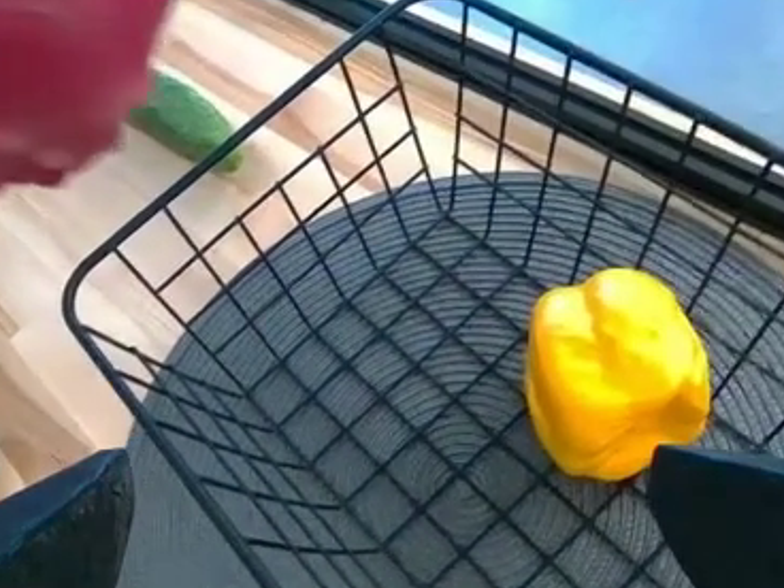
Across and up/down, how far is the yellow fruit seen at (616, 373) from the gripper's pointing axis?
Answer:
right by 0.101 m, down by 0.045 m
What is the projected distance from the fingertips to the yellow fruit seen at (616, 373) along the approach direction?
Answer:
0.155 m
